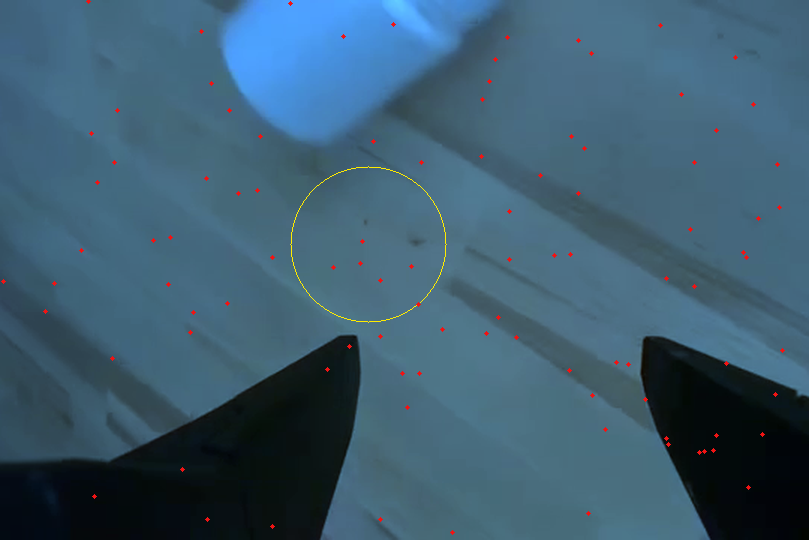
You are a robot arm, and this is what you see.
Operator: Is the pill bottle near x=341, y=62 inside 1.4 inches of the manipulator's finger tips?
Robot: nope
